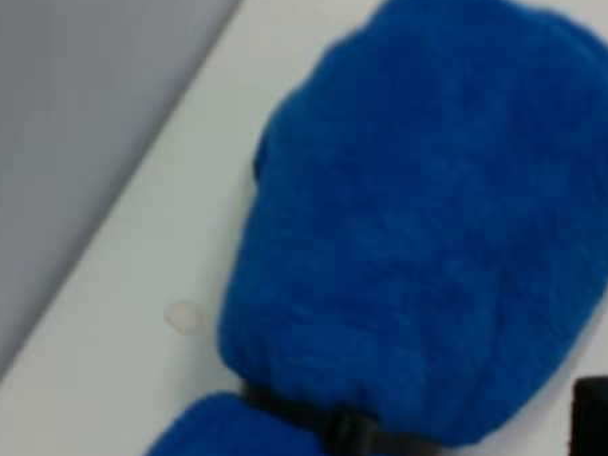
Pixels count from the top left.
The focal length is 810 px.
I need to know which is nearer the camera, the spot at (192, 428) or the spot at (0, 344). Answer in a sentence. The spot at (192, 428) is nearer.
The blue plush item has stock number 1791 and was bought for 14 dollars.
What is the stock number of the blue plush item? 1791
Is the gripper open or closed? You can't tell from this photo, because not enough of the gripper is clearly in view.
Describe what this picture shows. A soft blue plush item with a black strap across it lies on a white surface, with a plain grey area at the upper left.
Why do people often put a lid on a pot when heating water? A lid keeps the heat in, so the water boils faster.
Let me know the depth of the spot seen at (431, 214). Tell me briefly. Depth: 134 mm.
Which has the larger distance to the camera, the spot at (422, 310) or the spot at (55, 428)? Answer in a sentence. That would be the spot at (55, 428).
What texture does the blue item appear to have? Soft and fuzzy, like plush
